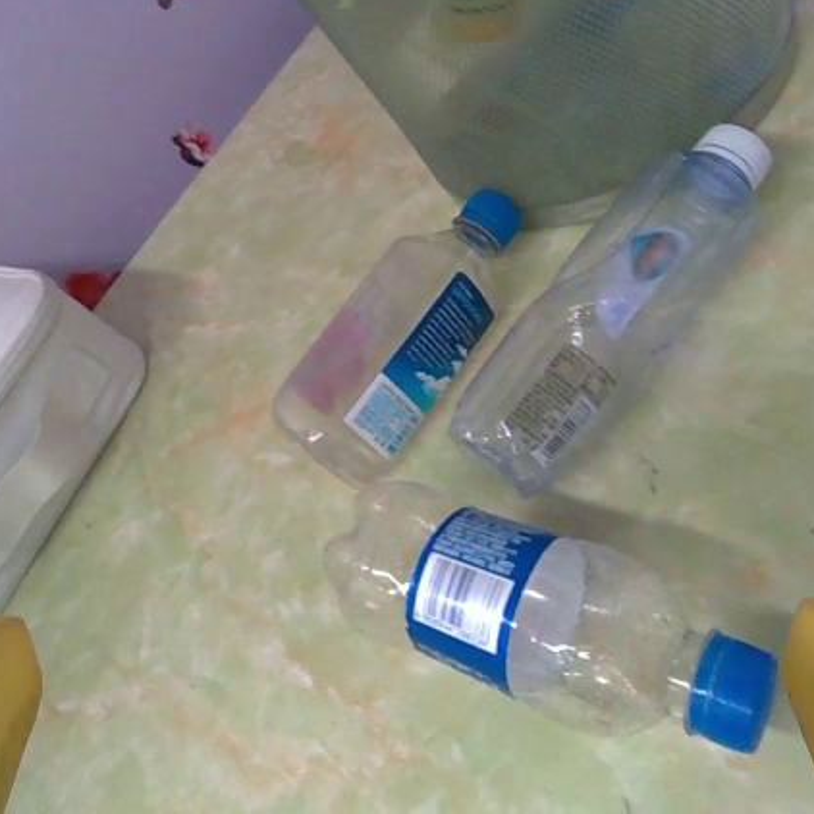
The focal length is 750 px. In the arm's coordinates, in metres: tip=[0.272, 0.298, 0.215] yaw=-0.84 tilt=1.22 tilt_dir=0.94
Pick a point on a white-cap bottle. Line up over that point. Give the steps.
White-cap bottle: at (612, 313)
Where the gripper would land: below the image
Gap right in the image ≈ 0.015 m
Gap up in the image ≈ 0.172 m
Image right, in the arm's axes = (cos(yaw), sin(yaw)) = (cos(-0.84), sin(-0.84)) = (0.667, -0.745)
Image up, in the arm's axes = (-sin(yaw), cos(yaw)) = (0.745, 0.667)
Move = gap right × image right + gap up × image up = 0.015 × (0.667, -0.745) + 0.172 × (0.745, 0.667) = (0.138, 0.104) m
New position = tip + move = (0.272, 0.298) + (0.138, 0.104) = (0.410, 0.402) m
Length of the move = √(0.138² + 0.104²) = 0.173 m
Lined up to begin with (within 0.02 m)? 0.173 ≥ 0.02, so no
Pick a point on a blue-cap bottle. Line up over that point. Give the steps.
Blue-cap bottle: at (400, 361)
Where the gripper would land: below the image
Gap right in the image ≈ -0.085 m
Gap up in the image ≈ 0.197 m
Image right, in the arm's axes = (cos(yaw), sin(yaw)) = (cos(-0.84), sin(-0.84)) = (0.667, -0.745)
Image up, in the arm's axes = (-sin(yaw), cos(yaw)) = (0.745, 0.667)
Move = gap right × image right + gap up × image up = -0.085 × (0.667, -0.745) + 0.197 × (0.745, 0.667) = (0.090, 0.195) m
New position = tip + move = (0.272, 0.298) + (0.090, 0.195) = (0.362, 0.493) m
Length of the move = √(0.090² + 0.195²) = 0.215 m
Lined up to begin with (within 0.02 m)? 0.215 ≥ 0.02, so no
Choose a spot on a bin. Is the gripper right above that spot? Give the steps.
Bin: at (620, 24)
Where the gripper would land: below the image
Gap right in the image ≈ 0.057 m
Gap up in the image ≈ 0.263 m
Image right, in the arm's axes = (cos(yaw), sin(yaw)) = (cos(-0.84), sin(-0.84)) = (0.667, -0.745)
Image up, in the arm's axes = (-sin(yaw), cos(yaw)) = (0.745, 0.667)
Move = gap right × image right + gap up × image up = 0.057 × (0.667, -0.745) + 0.263 × (0.745, 0.667) = (0.234, 0.133) m
New position = tip + move = (0.272, 0.298) + (0.234, 0.133) = (0.506, 0.431) m
Length of the move = √(0.234² + 0.133²) = 0.269 m
Lined up (within 0.02 m)? 0.269 ≥ 0.02, so no
